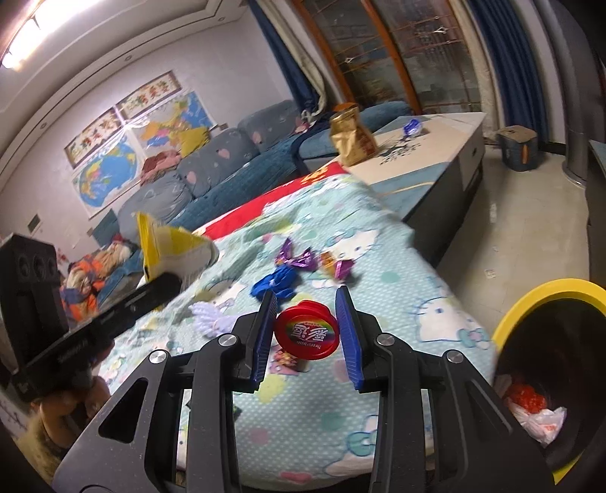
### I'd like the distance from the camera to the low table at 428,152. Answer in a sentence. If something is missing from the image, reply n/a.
The picture puts the low table at 428,152 at a depth of 819 millimeters.

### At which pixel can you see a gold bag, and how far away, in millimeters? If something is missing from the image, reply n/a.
350,135, 967 millimeters

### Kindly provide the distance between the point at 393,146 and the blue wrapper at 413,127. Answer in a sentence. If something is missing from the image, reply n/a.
The estimated distance from the blue wrapper at 413,127 to the point at 393,146 is 162 millimeters.

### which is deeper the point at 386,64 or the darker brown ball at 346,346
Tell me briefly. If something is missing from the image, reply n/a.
n/a

